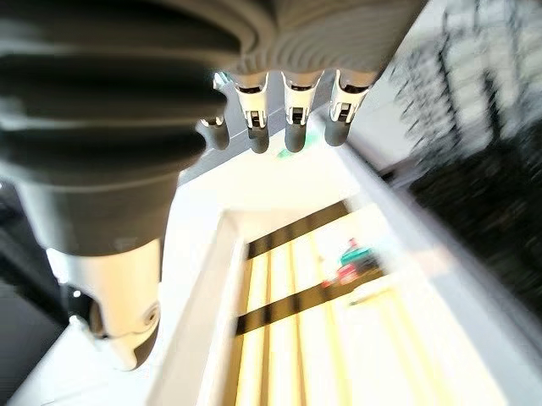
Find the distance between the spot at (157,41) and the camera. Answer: About 0.039 meters from the camera.
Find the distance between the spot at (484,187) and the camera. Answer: About 0.392 meters from the camera.
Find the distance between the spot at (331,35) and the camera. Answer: About 0.063 meters from the camera.
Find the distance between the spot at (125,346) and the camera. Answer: About 0.070 meters from the camera.
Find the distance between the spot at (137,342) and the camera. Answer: About 0.073 meters from the camera.
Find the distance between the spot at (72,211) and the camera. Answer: About 0.046 meters from the camera.
